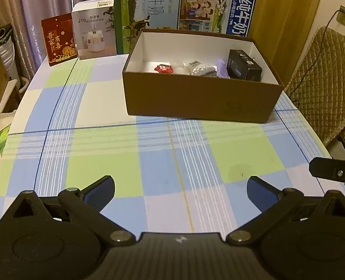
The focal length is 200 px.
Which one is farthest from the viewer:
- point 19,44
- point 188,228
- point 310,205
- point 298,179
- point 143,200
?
point 19,44

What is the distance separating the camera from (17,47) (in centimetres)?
113.5

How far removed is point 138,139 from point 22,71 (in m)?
1.63

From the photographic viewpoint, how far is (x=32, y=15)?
3.373 feet

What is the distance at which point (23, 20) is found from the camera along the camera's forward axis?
1016 millimetres

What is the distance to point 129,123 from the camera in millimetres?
444

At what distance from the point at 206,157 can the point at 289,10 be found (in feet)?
2.76

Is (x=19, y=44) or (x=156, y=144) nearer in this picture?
(x=156, y=144)

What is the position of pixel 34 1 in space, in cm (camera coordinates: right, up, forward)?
(-101.8, 97.2, 95.4)

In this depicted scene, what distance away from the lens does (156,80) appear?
0.38 meters

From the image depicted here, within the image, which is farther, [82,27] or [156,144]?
[82,27]

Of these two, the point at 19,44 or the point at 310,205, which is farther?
the point at 19,44

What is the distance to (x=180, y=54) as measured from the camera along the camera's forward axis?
0.58 metres

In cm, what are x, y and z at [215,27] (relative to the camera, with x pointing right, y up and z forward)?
(15.3, 40.2, 63.8)

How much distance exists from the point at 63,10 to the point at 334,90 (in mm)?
1735

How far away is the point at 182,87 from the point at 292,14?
2.618 ft

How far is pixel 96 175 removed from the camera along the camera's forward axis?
0.36 meters

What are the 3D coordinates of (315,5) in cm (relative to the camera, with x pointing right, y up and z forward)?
(72.4, 67.2, 66.6)

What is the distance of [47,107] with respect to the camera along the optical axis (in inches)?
18.05

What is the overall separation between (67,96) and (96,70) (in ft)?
0.44

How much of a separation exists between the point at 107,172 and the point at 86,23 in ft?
1.51

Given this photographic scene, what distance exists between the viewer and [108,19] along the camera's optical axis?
51.6cm

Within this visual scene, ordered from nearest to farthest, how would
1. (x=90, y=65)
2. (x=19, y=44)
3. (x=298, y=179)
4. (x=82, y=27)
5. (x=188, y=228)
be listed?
(x=188, y=228) → (x=298, y=179) → (x=82, y=27) → (x=90, y=65) → (x=19, y=44)
